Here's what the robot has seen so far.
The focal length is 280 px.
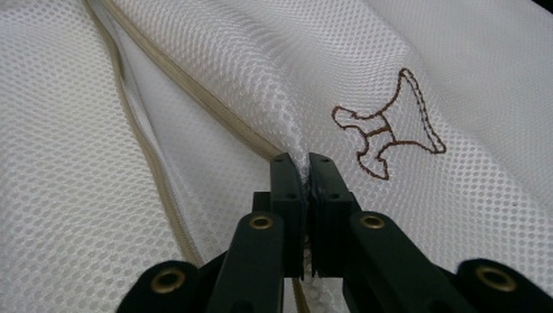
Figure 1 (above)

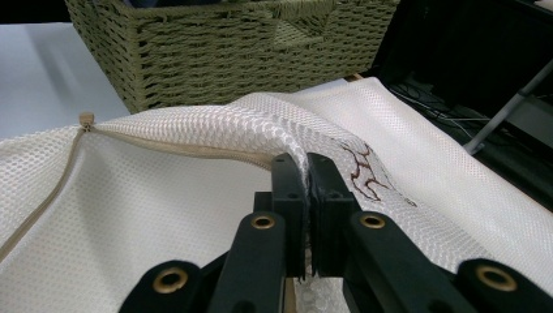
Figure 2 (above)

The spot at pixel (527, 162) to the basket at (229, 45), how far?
Roughly 2000 mm in a straight line.
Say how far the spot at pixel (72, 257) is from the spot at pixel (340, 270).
The distance is about 194 mm.
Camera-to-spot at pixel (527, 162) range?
The spot at pixel (527, 162) sits about 1606 mm away.
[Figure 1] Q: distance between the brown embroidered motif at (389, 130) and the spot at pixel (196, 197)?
It's about 131 mm.
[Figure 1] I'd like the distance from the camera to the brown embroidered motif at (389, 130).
Roughly 188 mm from the viewpoint.
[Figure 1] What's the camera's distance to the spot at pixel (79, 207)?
The camera is 115 mm from the spot at pixel (79, 207).
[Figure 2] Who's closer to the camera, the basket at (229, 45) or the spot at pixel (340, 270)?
Going with the spot at pixel (340, 270).
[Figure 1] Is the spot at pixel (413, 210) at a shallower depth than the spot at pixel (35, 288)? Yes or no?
no
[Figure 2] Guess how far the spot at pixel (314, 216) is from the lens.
Roughly 82 mm from the viewpoint.
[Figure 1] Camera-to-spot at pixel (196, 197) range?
It's roughly 128 mm from the lens.
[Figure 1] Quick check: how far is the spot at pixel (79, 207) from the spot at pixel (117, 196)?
~14 mm
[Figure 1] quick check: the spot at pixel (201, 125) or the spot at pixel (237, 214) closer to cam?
The spot at pixel (237, 214), I think.
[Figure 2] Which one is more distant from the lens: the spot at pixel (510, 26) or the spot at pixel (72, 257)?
The spot at pixel (510, 26) is further.
